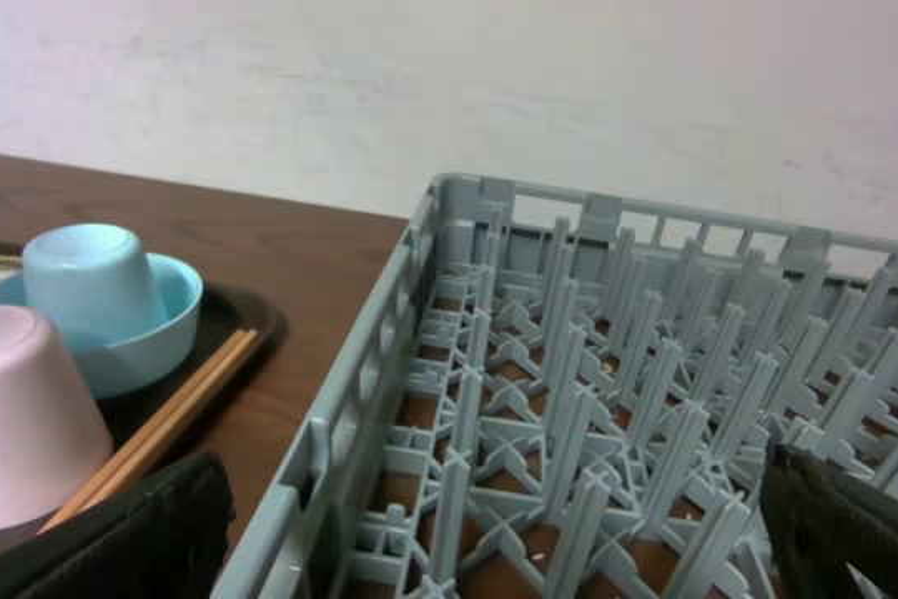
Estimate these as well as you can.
[INFO] distance, fingertips to the grey rack at column 549, row 401: 25.1 cm
[INFO] forward reach from fingertips to the bowl at column 32, row 431: 11.7 cm
[INFO] the bowl at column 32, row 431 lateral displacement from the jaws: left 20.0 cm
